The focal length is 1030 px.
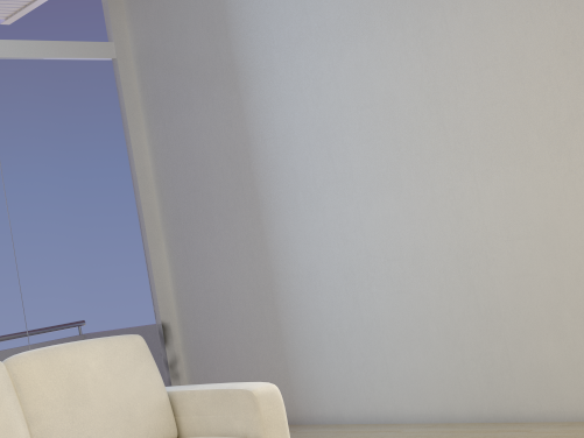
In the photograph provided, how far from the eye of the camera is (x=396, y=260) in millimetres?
5906

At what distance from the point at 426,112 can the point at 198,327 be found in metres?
2.65

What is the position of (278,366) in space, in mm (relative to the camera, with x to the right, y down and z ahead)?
(-89, 965, 6802)

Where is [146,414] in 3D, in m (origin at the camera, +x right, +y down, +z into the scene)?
(-0.61, 0.82, 4.37)

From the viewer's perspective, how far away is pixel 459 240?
18.2 feet

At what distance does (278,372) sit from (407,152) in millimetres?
1882

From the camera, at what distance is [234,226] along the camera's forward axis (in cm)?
700

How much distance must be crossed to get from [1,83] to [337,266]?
264cm

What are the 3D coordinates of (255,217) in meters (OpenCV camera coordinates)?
(-0.24, -0.01, 6.82)

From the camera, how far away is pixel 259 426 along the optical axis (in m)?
4.07

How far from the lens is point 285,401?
6.78 metres

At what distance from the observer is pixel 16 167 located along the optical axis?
23.0ft

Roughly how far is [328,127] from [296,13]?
744 millimetres

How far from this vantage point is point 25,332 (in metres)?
6.89

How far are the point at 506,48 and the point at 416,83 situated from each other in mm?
630

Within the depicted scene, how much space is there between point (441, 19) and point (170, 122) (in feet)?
8.48

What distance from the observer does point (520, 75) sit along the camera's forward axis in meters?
5.14

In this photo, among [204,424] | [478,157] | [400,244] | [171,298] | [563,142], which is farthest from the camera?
[171,298]

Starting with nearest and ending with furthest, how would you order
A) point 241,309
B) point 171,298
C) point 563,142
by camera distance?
point 563,142 < point 241,309 < point 171,298

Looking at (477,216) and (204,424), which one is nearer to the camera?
(204,424)

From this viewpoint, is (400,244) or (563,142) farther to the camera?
(400,244)

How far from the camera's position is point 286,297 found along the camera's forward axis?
6672 millimetres
